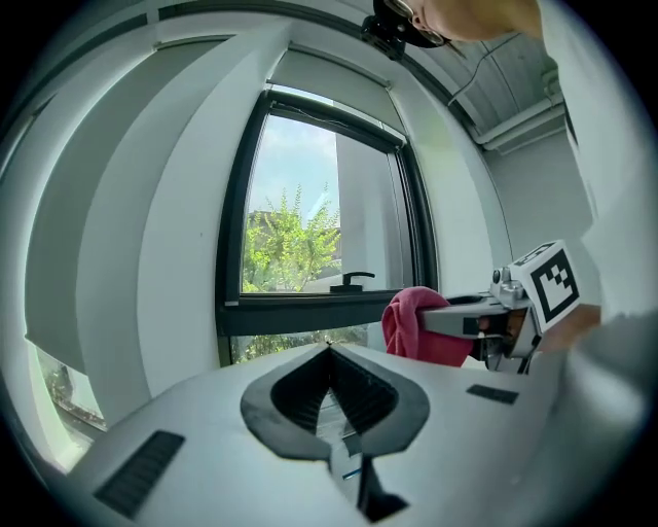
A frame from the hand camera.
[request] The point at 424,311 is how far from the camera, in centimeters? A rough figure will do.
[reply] 15
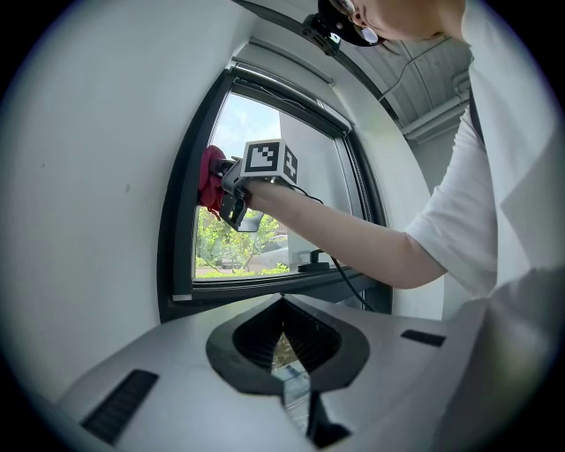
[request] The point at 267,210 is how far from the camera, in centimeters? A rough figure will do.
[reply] 21
